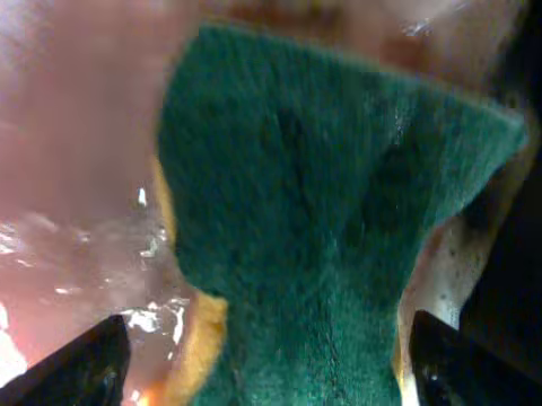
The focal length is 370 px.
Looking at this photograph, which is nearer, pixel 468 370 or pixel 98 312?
pixel 468 370

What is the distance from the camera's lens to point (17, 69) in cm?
7.8

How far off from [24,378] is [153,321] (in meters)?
0.038

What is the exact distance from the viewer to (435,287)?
0.102 m

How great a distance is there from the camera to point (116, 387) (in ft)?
0.290

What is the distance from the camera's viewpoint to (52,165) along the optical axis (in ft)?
0.280

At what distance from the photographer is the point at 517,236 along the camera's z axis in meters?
0.084

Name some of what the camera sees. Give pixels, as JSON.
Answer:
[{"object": "sponge", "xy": [328, 226]}]

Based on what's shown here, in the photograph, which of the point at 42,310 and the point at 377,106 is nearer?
the point at 377,106

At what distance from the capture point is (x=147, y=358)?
4.07 inches

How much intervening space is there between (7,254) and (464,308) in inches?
4.79

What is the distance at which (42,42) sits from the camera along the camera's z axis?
3.02 inches

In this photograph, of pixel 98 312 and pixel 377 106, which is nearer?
pixel 377 106

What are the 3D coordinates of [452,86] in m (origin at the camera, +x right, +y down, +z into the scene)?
(0.041, -0.027, 0.083)

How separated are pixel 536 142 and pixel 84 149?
0.102 meters

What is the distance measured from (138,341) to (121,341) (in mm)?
11

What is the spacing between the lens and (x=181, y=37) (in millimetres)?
77

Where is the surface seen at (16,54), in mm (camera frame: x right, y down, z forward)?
(-54, -31, 77)
